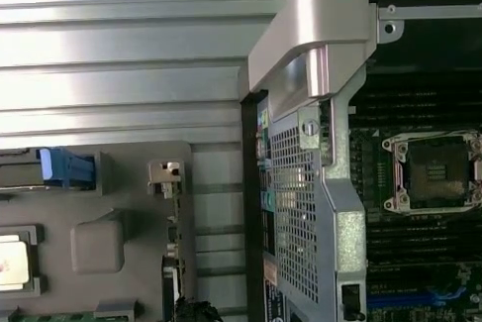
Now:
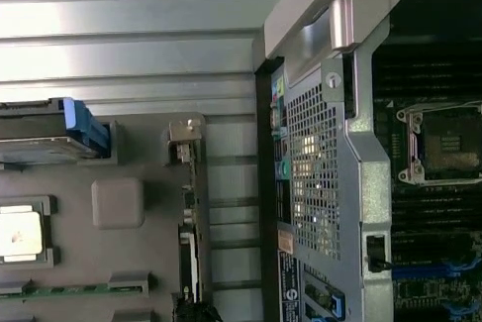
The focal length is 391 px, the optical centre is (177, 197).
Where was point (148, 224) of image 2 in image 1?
[133, 254]
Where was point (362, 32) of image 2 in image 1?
[337, 83]
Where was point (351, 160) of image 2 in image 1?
[327, 208]
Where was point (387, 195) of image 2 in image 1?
[362, 244]
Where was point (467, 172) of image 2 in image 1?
[452, 201]
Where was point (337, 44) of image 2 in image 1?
[314, 92]
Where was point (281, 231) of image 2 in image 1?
[266, 260]
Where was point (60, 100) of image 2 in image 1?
[38, 149]
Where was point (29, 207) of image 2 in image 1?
[15, 237]
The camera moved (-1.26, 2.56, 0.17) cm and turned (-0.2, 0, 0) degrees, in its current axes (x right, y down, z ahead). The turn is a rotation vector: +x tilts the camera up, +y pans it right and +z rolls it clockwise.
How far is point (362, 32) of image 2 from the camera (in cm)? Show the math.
Same point in image 1: (337, 83)
Lens distortion: small
Corrected for the turn = (337, 83) rotated by (0.2, 0, 0) degrees = (337, 82)
Shift in y = 82 − 32 = 50 px
Pixels from centre = 82 − 197 = -115 px
Depth = (focal length × move down − pixels from centre × move ahead) ÷ shift = (391 × 2.56 − (-115) × 0.17) ÷ 50 = (1000.96 − (-19.55)) ÷ 50 = 1020.51 ÷ 50 = 20.4 cm
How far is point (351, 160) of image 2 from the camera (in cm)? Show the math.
Same point in image 1: (327, 208)
Lens distortion: small
Corrected for the turn = (327, 208) rotated by (0.2, 0, 0) degrees = (327, 207)
Shift in y = 207 − 160 = 47 px
Pixels from centre = 207 − 197 = 10 px
Depth = (focal length × move down − pixels from centre × move ahead) ÷ shift = (391 × 2.56 − 10 × 0.17) ÷ 47 = (1000.96 − 1.7) ÷ 47 = 999.26 ÷ 47 = 21.3 cm
